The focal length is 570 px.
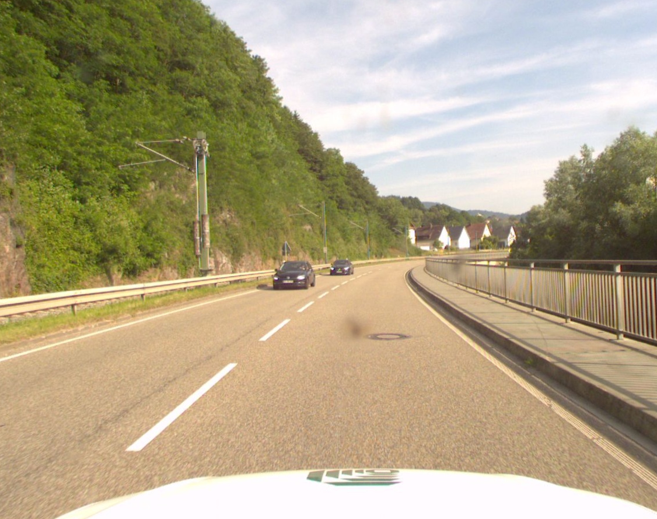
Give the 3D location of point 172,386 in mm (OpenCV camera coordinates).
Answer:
(-1867, 1511, 6889)

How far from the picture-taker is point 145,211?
38.5 meters

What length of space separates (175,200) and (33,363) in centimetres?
3835

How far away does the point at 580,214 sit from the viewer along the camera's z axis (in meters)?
51.4

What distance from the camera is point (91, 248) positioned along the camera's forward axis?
3131 centimetres

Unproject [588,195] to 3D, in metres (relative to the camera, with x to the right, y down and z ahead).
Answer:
(25.08, -6.12, 53.61)

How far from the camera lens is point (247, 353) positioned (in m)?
9.23

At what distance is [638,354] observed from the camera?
7336 millimetres

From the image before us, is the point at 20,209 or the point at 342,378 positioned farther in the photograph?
the point at 20,209

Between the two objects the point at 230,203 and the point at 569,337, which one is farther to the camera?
the point at 230,203

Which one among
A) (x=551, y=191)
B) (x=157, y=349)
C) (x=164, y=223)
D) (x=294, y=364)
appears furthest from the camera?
(x=551, y=191)

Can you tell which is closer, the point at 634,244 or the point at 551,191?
the point at 634,244

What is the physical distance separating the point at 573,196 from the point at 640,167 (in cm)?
992

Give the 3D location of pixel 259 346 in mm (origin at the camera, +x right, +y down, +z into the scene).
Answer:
(-1195, 1498, 9953)

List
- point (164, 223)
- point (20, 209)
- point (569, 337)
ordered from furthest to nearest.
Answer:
point (164, 223)
point (20, 209)
point (569, 337)

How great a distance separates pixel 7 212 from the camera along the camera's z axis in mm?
25281

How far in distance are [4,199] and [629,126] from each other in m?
50.5

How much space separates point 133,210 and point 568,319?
3357 centimetres

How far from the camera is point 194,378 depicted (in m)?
7.37

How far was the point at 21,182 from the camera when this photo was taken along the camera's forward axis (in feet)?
94.6

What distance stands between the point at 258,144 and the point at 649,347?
232ft

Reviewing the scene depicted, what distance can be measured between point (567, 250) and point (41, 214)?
52785mm

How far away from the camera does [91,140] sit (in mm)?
33859
